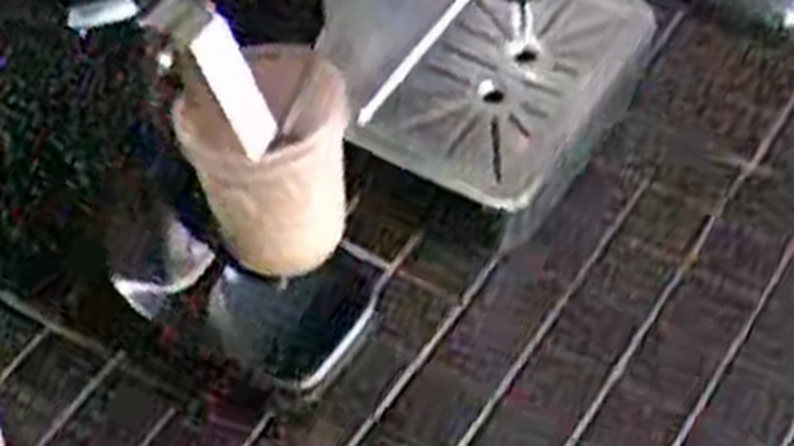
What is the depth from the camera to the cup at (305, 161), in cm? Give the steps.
Opposite edges: (264, 45), (264, 278)
Real size parallel to the image plane ≈ 12.1 cm
Size in pixels = 278 − 45 = 233 px
Focal length ≈ 1380 px
Distance = focal length × real size / size in pixels = 1380 × 12.1 / 233 = 71.7 cm
